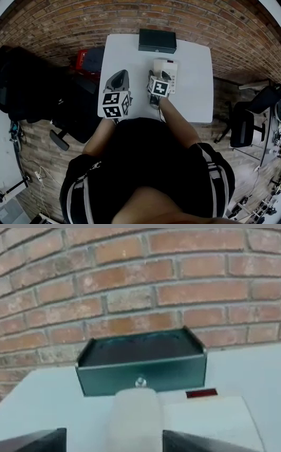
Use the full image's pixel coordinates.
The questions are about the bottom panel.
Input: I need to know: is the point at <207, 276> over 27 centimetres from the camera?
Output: Yes
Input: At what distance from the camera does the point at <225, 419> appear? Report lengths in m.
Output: 0.150 metres
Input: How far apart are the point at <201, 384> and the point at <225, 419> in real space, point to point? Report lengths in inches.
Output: 5.9 inches
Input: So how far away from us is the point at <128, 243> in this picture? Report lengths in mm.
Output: 338 millimetres
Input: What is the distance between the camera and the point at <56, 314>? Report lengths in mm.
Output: 391 millimetres
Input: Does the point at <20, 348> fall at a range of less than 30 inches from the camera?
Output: Yes
